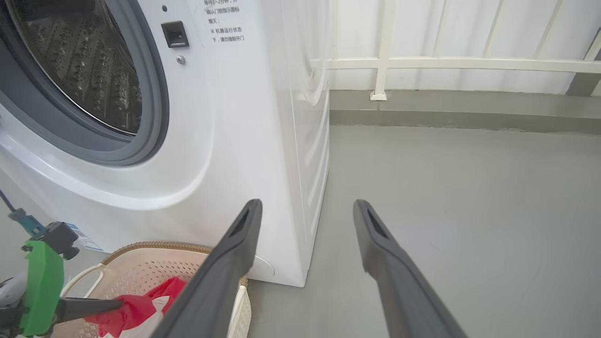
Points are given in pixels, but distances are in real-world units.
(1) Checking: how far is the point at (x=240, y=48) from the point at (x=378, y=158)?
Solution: About 0.642 metres
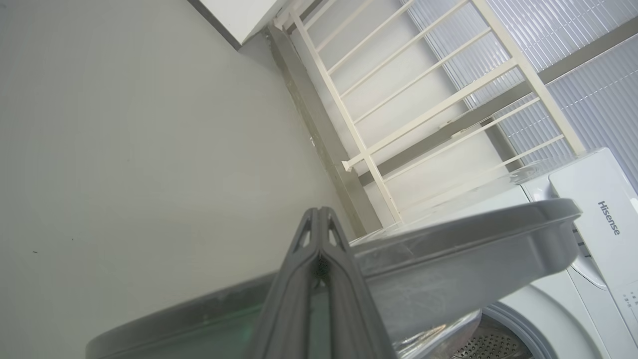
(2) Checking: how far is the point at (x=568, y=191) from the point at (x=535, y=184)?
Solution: About 0.044 metres
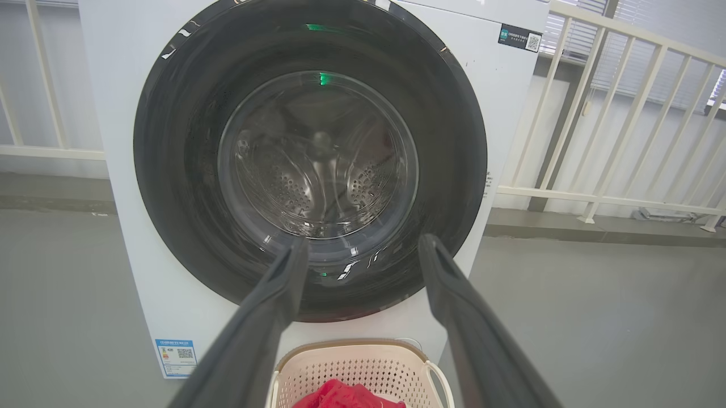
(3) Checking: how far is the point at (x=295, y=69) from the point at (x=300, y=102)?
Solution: About 0.046 metres
